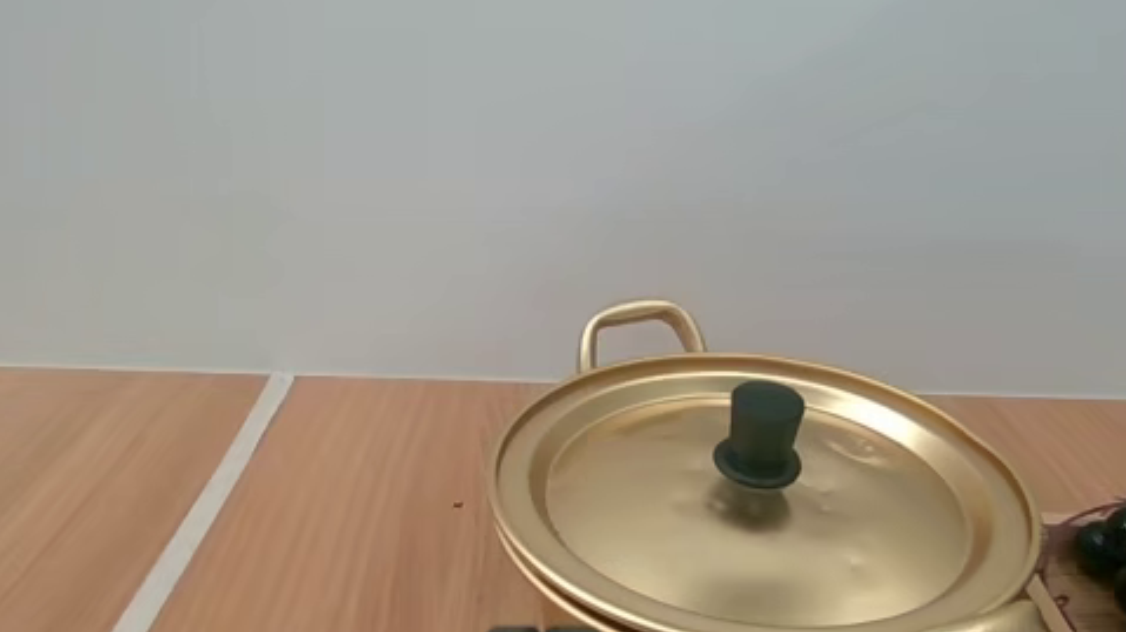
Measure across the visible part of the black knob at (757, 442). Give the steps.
True size ≈ 3.4 cm
Edges: (754, 489), (763, 382)
Apparent size = √((763 − 754)² + (489 − 382)²) = 107 px
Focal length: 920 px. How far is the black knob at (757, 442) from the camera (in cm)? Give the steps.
Depth = focal length × true size ÷ apparent size = 920 × 3.4 ÷ 107 = 29.2 cm
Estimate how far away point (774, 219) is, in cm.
45.9
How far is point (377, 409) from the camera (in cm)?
46.7
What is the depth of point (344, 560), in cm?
36.3
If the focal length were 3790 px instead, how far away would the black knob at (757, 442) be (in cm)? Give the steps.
Depth = focal length × true size ÷ apparent size = 3790 × 3.4 ÷ 107 = 120.4 cm
